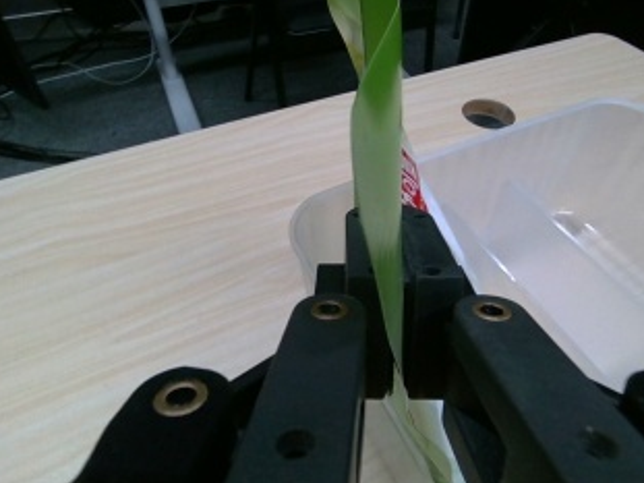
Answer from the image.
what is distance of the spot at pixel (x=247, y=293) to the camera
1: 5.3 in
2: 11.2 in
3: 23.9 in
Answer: 2: 11.2 in
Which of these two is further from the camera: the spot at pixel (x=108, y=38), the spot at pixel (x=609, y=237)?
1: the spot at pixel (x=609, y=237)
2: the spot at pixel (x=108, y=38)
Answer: 2: the spot at pixel (x=108, y=38)
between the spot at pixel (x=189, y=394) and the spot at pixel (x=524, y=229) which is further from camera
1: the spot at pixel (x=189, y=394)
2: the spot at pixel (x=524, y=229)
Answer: 2: the spot at pixel (x=524, y=229)
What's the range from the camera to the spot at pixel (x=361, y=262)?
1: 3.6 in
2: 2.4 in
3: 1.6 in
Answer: 1: 3.6 in
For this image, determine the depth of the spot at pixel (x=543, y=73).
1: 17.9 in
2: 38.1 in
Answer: 1: 17.9 in
